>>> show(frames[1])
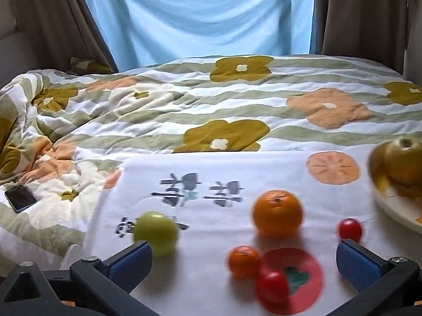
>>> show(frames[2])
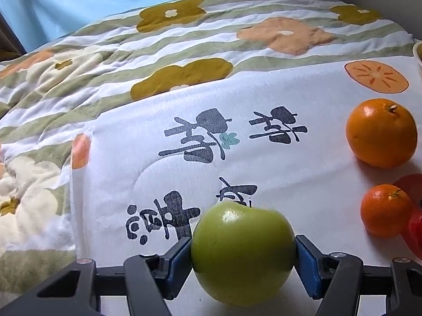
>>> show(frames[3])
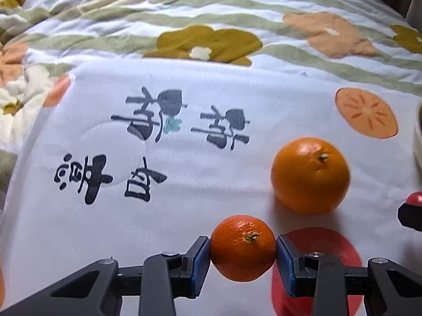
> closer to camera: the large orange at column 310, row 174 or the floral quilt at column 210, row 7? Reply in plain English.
Of the large orange at column 310, row 174 and the floral quilt at column 210, row 7, the shallower in depth is the large orange.
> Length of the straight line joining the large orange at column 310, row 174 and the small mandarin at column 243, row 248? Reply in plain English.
Going straight from the large orange at column 310, row 174 to the small mandarin at column 243, row 248 covers 8.7 cm.
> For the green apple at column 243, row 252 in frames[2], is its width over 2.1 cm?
yep
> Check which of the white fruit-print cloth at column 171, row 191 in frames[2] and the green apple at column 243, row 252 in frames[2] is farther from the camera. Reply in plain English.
Depth comparison of the white fruit-print cloth at column 171, row 191 in frames[2] and the green apple at column 243, row 252 in frames[2]: the farther is the white fruit-print cloth.
